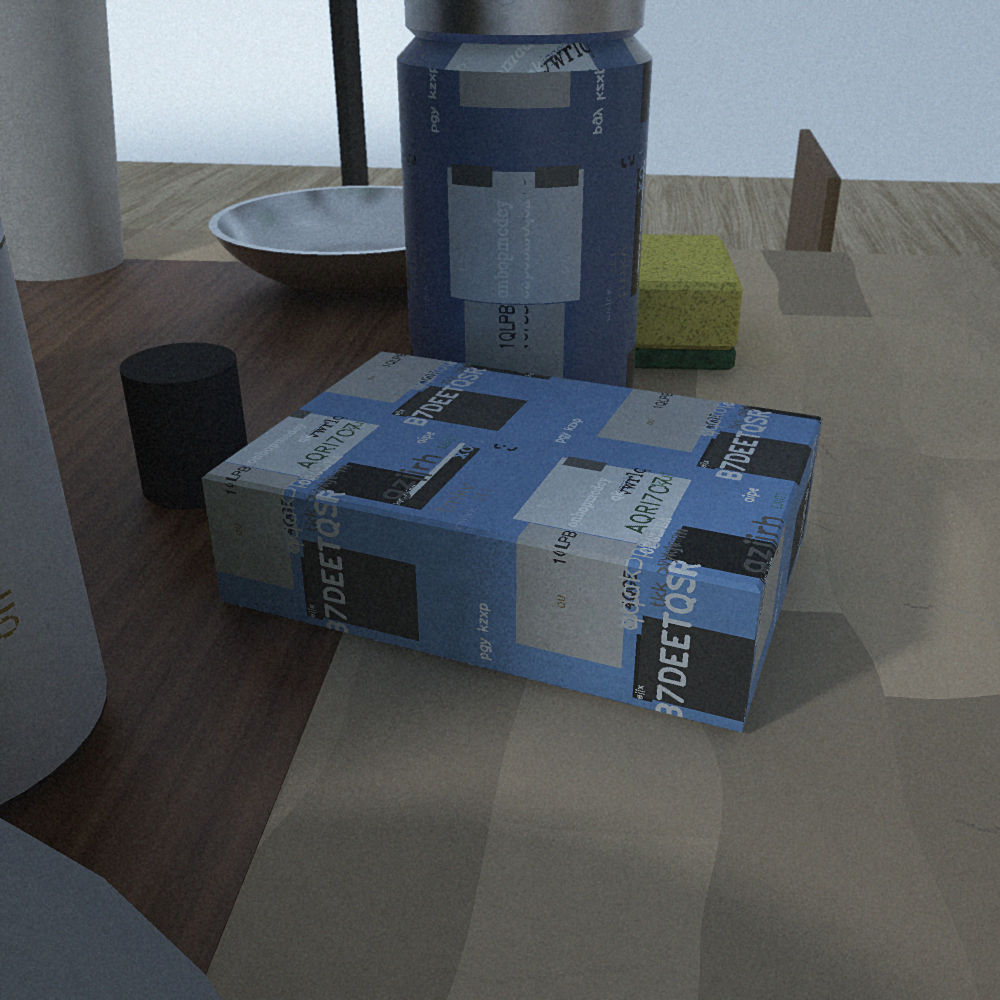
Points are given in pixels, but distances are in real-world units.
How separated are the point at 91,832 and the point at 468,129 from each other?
15.9 cm

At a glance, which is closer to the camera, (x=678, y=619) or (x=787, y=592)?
(x=678, y=619)

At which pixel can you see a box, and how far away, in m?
(527,527), 0.178 m

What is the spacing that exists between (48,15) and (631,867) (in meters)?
0.345

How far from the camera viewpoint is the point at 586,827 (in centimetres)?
15.8

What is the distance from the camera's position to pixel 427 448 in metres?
0.205

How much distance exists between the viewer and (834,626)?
203 millimetres

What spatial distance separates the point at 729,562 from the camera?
6.62 inches

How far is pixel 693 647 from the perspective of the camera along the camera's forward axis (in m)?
0.171

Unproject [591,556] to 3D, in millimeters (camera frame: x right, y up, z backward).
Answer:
(15, -9, -171)

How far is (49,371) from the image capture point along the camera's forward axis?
1.051 feet

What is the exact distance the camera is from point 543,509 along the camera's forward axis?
184mm

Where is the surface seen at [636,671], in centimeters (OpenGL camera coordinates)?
(2.3, -2.9, -17.8)

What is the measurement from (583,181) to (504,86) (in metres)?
0.027

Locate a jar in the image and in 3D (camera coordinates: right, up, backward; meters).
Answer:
(525, 183), at (0.006, 0.070, -0.233)

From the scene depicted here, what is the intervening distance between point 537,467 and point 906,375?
16.7cm

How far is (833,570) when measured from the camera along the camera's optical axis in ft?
0.724

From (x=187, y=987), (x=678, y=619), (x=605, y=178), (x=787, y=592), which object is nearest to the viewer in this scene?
(x=187, y=987)

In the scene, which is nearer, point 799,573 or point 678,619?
point 678,619
